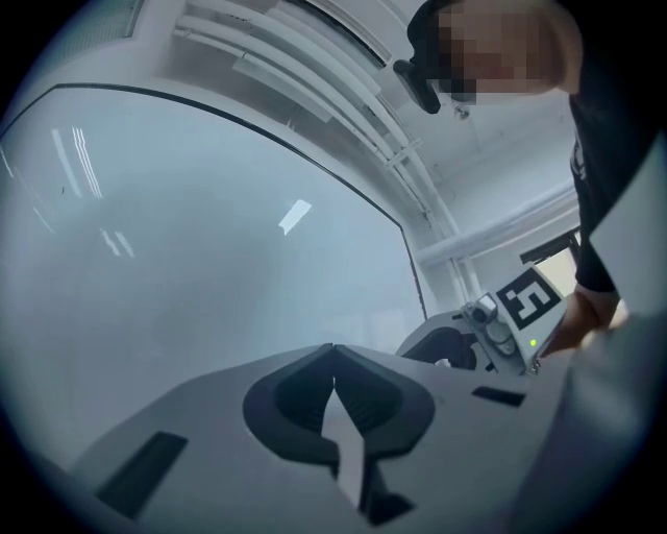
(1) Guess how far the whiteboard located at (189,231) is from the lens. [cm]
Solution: Depth: 13 centimetres.
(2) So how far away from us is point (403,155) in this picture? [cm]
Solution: Roughly 130 centimetres.
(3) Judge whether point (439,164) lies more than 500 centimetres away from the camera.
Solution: no
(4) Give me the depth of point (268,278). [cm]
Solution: 17 centimetres from the camera.
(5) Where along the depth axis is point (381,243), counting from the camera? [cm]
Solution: Point (381,243) sits about 42 centimetres away.
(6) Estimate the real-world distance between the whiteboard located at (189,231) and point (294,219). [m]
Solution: About 0.14 metres, straight-line.
